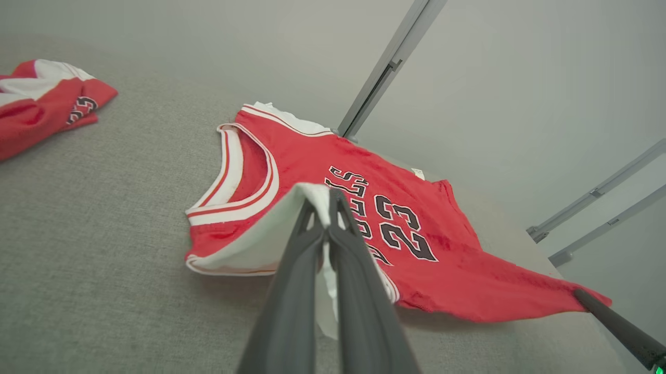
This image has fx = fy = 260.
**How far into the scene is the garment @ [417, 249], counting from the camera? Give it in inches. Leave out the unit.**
13.1

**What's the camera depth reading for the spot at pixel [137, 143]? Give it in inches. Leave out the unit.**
10.1

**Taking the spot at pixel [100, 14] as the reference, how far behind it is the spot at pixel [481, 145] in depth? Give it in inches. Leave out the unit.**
12.5

